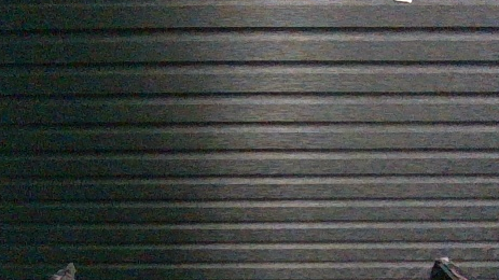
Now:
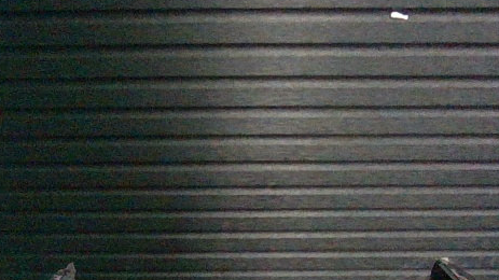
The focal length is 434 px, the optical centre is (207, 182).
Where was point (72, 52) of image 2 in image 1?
[70, 36]
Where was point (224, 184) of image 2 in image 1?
[225, 173]
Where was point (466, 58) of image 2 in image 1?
[470, 43]
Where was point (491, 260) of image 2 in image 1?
[495, 252]
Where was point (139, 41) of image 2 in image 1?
[138, 25]
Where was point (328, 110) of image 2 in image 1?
[330, 97]
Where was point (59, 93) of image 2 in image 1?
[57, 79]
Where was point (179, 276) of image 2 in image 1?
[179, 268]
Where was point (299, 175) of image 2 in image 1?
[300, 163]
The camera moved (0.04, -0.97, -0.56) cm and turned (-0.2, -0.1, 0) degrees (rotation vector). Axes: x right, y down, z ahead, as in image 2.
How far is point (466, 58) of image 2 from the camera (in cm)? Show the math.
Match in image 1: (470, 43)
Lens distortion: small
Corrected for the turn = (470, 43) rotated by (0.2, 0.1, 0) degrees = (471, 41)
Shift in y = 41 - 58 = -17 px
Pixels from centre = 41 - 182 = -141 px
Depth = (focal length × move down - pixels from centre × move ahead) / shift = (434 × (-0.97) - (-141) × (-0.56)) / (-17) = (-420.98 - 78.96) / (-17) = -499.94 / (-17) = 29.4 cm
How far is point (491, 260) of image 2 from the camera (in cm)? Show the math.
Match in image 1: (495, 252)
Lens distortion: small
Corrected for the turn = (495, 252) rotated by (0.2, 0.1, 0) degrees = (496, 251)
Shift in y = 251 - 260 = -9 px, too small to triangulate
Depth ≈ 38.5 cm
